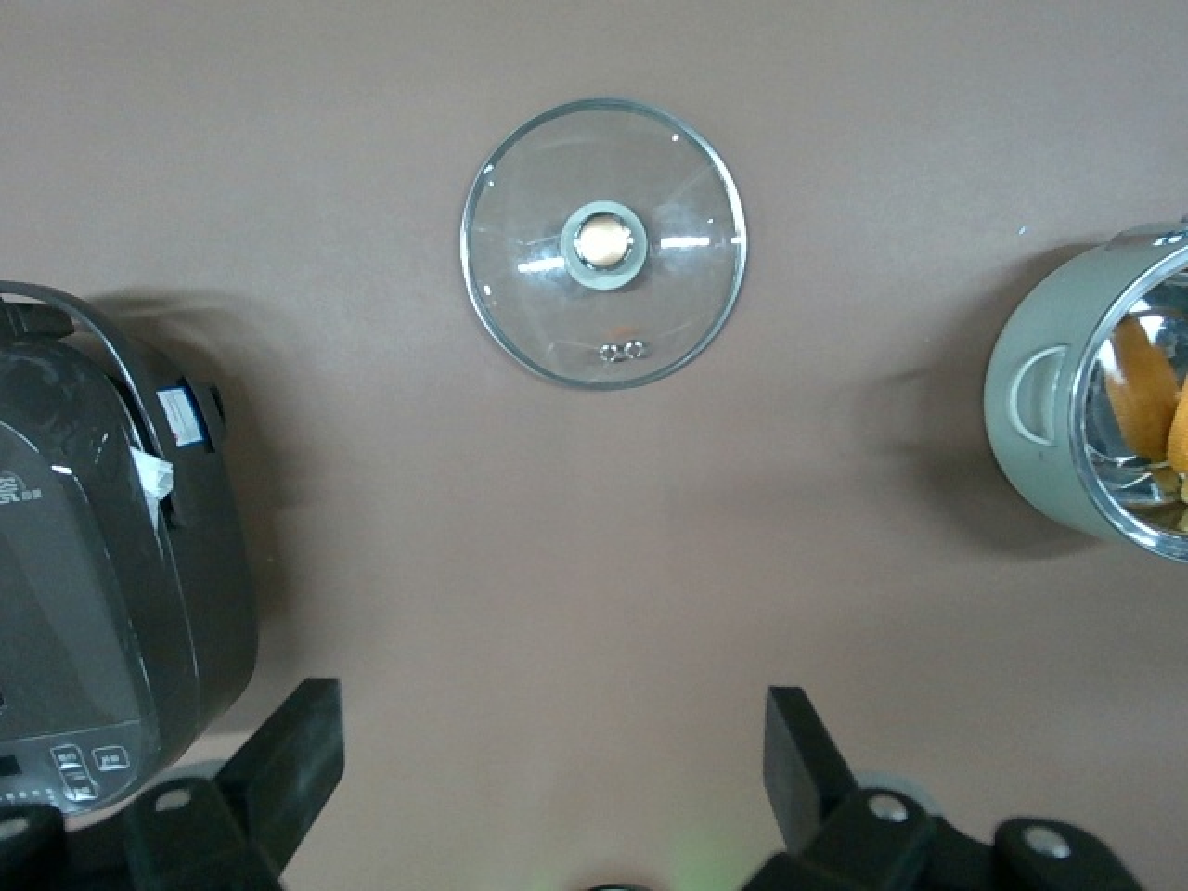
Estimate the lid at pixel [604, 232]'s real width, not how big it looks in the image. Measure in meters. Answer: 0.242 metres.
